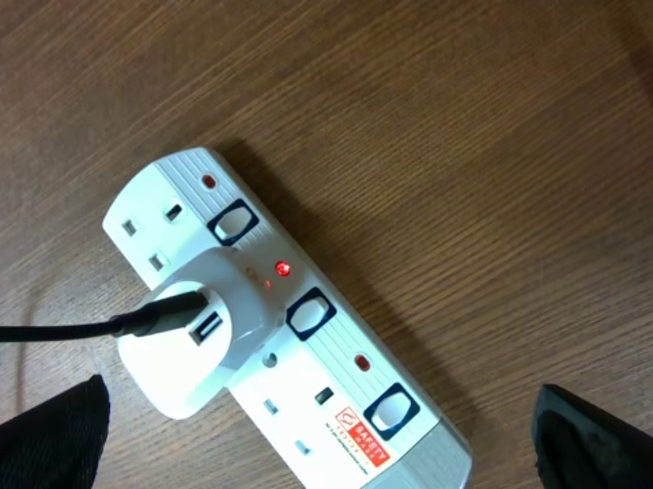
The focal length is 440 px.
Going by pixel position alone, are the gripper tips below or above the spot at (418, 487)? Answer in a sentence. The gripper tips appear above the spot at (418, 487) in the frame.
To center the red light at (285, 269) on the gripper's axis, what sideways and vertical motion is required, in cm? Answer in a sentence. Aligning the claw with the red light at (285, 269) in the tool frame takes 1.7 centimetres to the left and 2.2 centimetres down.
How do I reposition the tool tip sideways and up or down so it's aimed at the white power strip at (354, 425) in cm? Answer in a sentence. The offset is 1.4 centimetres to the right and 7.8 centimetres down.
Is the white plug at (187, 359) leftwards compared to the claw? Yes
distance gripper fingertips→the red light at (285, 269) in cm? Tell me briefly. Around 10.8 centimetres, I'd say.
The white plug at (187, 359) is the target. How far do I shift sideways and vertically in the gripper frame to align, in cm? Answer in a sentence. In the tool frame, pointing the fingers straight at the white plug at (187, 359) calls for a shift of 5.1 centimetres to the left and 3.9 centimetres down.
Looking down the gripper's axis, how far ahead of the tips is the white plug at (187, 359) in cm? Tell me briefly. Looks like 6.3 centimetres.
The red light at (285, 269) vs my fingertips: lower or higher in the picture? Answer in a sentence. The red light at (285, 269) is higher in the picture.
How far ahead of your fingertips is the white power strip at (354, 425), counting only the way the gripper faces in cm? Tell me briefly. 6.7 centimetres or so.
